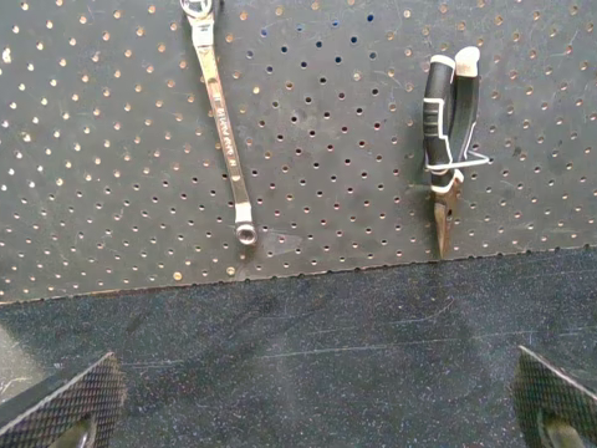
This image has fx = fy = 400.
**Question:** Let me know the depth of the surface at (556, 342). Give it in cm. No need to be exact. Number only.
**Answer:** 27

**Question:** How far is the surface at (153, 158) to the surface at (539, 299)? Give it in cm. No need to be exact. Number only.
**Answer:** 33

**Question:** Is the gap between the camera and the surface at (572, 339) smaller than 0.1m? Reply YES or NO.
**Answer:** NO

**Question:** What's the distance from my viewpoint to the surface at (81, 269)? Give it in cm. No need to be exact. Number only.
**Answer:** 39

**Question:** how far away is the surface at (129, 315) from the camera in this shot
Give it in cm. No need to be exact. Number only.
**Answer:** 36

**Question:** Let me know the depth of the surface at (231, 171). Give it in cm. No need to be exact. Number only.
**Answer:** 33

